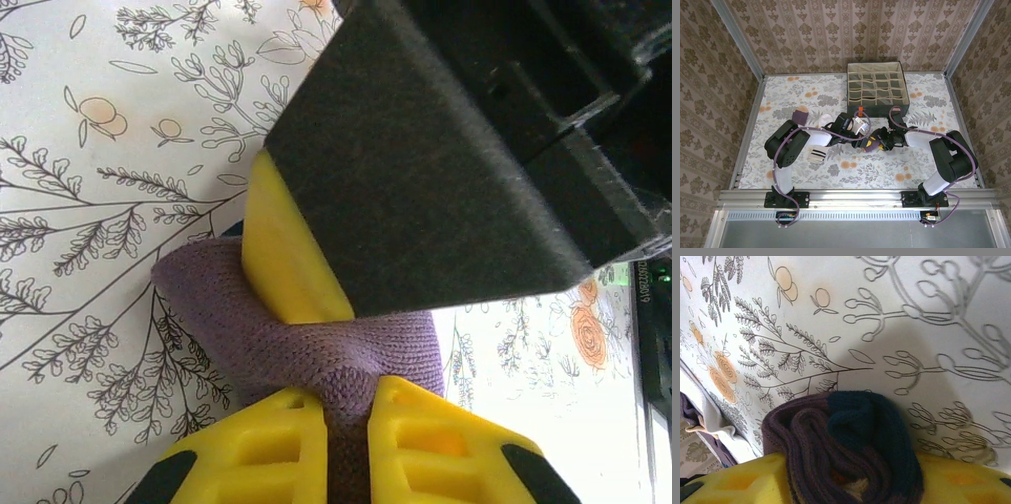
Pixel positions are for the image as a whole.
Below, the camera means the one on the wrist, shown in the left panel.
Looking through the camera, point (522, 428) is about 18 centimetres away.
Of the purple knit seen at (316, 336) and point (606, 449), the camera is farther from point (606, 449).
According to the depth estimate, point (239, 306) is 10 centimetres from the camera.
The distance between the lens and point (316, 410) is 8 centimetres.
